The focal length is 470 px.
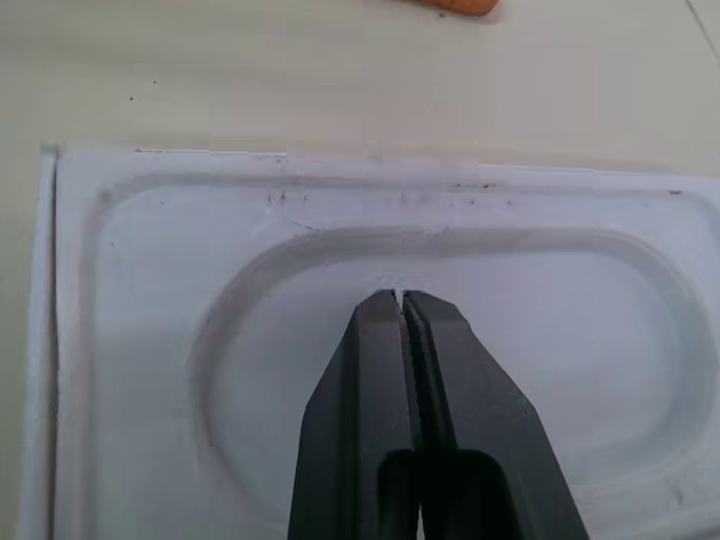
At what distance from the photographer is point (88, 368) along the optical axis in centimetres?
7.9

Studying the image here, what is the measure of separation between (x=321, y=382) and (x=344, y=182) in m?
0.053

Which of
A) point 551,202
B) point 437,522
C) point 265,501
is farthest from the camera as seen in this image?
point 551,202

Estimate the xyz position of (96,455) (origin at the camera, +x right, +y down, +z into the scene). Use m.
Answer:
(-0.043, 0.030, 0.076)

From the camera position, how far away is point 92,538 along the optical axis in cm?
7.2

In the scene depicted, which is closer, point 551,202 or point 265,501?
point 265,501

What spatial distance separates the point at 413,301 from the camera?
0.089 m

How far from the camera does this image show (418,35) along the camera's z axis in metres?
0.160

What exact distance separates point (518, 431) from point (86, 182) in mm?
89

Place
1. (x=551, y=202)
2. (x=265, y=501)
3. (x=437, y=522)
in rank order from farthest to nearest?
(x=551, y=202) > (x=265, y=501) > (x=437, y=522)

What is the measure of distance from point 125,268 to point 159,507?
4.3 centimetres

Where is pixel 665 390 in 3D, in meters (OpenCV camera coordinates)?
(0.078, 0.031, 0.120)

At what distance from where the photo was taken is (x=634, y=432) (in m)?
0.111

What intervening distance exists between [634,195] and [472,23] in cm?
8.6

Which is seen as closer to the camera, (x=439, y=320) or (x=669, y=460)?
(x=439, y=320)

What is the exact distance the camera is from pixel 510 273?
4.66 inches

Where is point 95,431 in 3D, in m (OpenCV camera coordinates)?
(-0.044, 0.027, 0.077)

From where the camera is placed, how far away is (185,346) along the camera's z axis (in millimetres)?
87

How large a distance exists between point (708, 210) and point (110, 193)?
168 millimetres

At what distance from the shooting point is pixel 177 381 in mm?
85

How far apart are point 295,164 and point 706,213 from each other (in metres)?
0.129

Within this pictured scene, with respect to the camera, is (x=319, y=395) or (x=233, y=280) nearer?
(x=319, y=395)

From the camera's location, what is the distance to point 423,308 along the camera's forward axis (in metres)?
0.084
